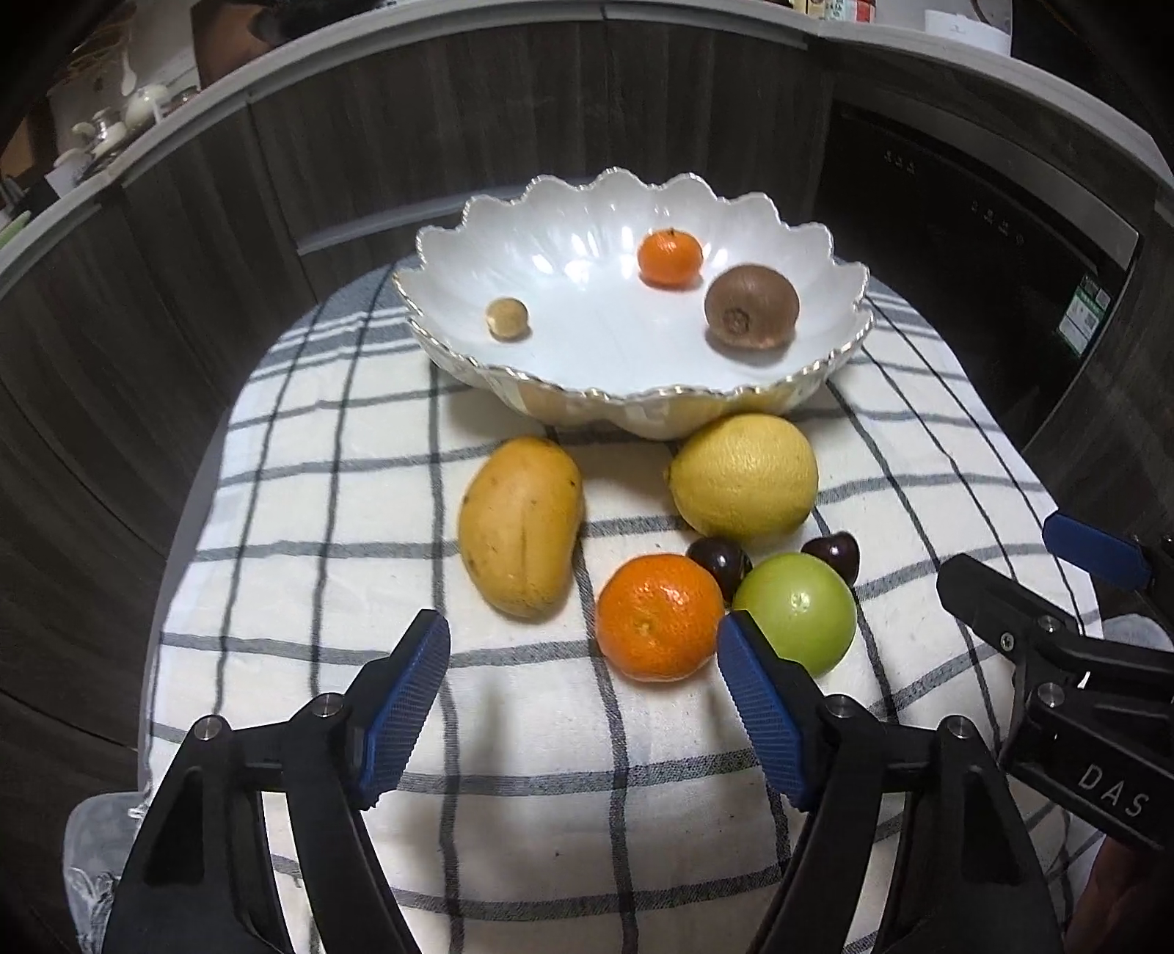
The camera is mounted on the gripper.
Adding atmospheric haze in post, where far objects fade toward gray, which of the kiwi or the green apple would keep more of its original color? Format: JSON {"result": "the green apple"}
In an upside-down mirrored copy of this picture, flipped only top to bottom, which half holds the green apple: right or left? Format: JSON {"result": "right"}
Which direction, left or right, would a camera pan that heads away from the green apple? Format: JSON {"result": "left"}
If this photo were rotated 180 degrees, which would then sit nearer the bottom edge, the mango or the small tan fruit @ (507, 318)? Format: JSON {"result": "the small tan fruit"}
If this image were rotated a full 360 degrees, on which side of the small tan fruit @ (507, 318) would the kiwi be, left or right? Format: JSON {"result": "right"}
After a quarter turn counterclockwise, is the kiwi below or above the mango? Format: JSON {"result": "above"}
